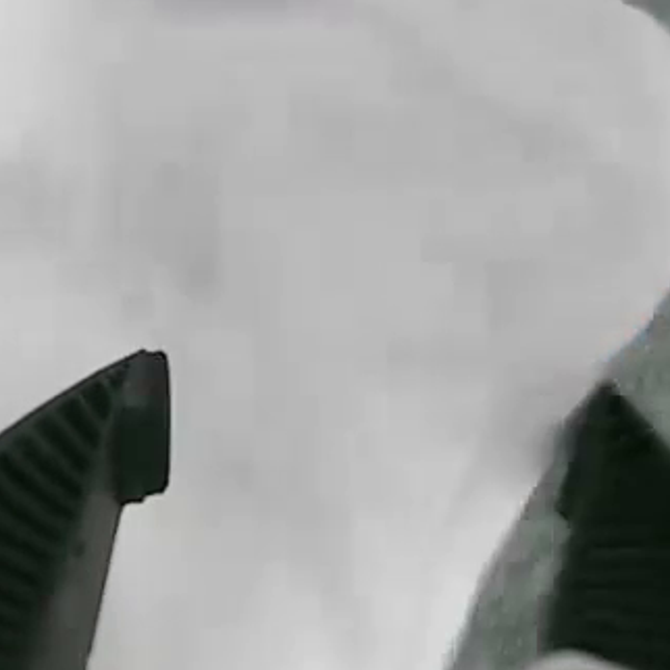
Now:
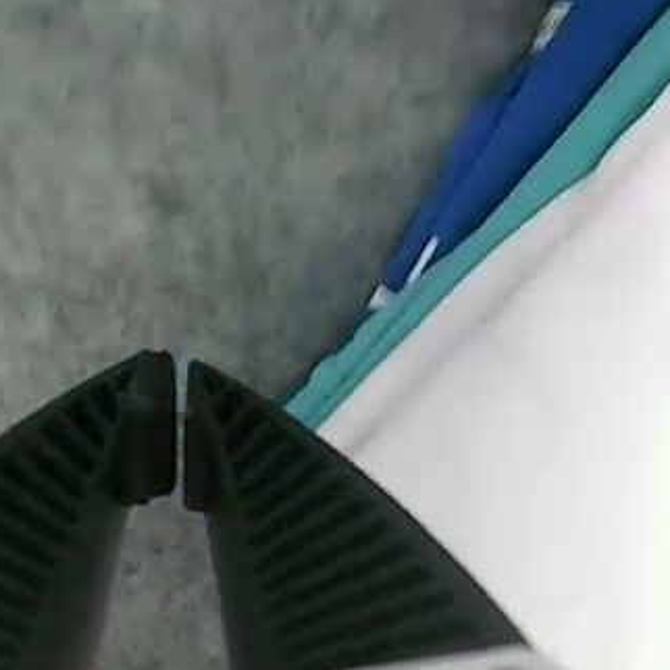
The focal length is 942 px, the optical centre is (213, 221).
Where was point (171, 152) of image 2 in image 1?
out of view
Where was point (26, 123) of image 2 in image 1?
out of view
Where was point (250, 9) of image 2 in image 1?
out of view
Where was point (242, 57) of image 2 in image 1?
out of view
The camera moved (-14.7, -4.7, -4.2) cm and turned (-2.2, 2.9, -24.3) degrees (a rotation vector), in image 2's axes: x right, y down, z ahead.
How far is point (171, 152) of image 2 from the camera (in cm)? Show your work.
In image 1: out of view, so can't triangulate
Estimated depth ≈ 22.4 cm
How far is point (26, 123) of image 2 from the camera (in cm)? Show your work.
In image 1: out of view, so can't triangulate
Estimated depth ≈ 22.2 cm
